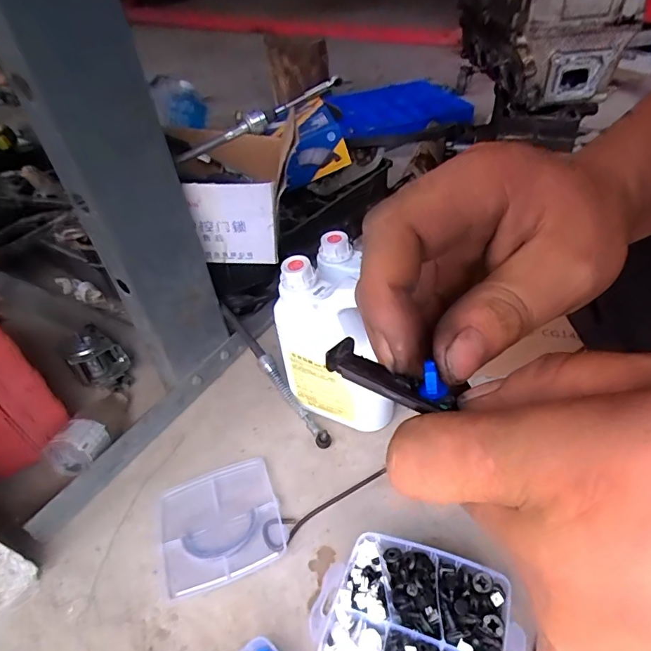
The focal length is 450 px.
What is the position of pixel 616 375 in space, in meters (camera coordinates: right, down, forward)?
(0.074, 0.013, 0.109)

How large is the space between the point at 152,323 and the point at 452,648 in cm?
52.5

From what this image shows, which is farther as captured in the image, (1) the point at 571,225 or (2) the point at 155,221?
(2) the point at 155,221

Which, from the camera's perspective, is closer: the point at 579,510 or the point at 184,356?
the point at 579,510

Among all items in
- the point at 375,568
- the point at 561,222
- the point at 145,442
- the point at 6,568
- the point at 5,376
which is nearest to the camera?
the point at 561,222

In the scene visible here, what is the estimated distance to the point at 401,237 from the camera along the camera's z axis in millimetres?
138

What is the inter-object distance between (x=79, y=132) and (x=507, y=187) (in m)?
0.508

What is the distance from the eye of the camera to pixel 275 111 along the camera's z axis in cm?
65.3

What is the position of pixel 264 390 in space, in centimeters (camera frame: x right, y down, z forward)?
(-10.1, 11.1, 76.4)

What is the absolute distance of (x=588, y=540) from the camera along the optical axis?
81mm

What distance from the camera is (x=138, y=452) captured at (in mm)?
681

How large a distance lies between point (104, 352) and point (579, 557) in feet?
2.580

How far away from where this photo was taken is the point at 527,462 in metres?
0.090

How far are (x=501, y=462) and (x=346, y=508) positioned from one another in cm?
52.8

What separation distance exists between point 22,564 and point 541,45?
1020 mm

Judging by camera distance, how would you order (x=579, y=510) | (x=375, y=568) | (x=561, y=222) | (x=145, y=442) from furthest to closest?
(x=145, y=442), (x=375, y=568), (x=561, y=222), (x=579, y=510)

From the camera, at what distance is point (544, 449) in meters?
0.090

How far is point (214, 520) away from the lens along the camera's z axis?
1.915ft

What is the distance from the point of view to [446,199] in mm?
140

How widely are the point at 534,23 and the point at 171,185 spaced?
603 mm

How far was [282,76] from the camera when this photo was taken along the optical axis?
1.611m

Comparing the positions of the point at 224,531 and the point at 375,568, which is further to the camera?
the point at 224,531

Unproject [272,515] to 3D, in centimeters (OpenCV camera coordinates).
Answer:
(-6.9, 25.0, 58.1)
